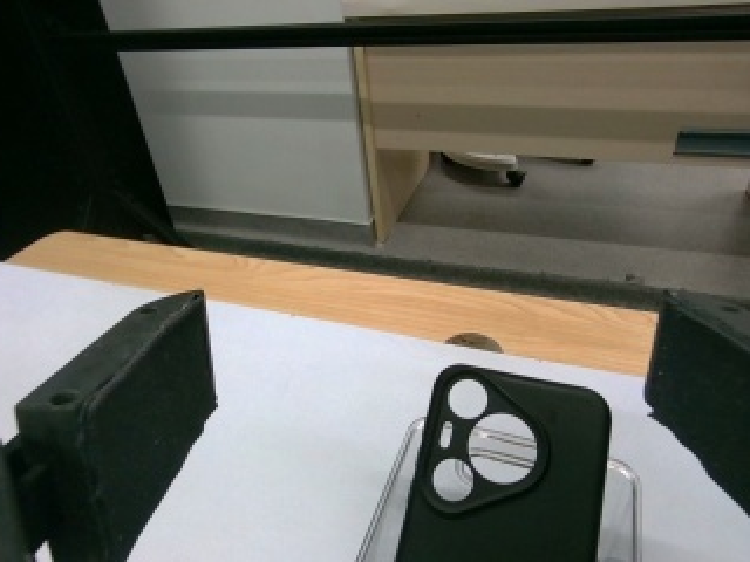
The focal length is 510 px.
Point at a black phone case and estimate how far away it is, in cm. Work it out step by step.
Location: (530, 521)
Edges: (418, 460), (602, 495)
Size in pixels = √((602 - 418)² + (495 - 460)²) = 187 px
Real size ≈ 7.5 cm
Distance from the camera = focal length × real size / size in pixels = 510 × 7.5 / 187 = 20.5 cm
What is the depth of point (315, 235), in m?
1.732
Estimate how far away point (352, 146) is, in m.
1.494
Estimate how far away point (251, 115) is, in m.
1.539
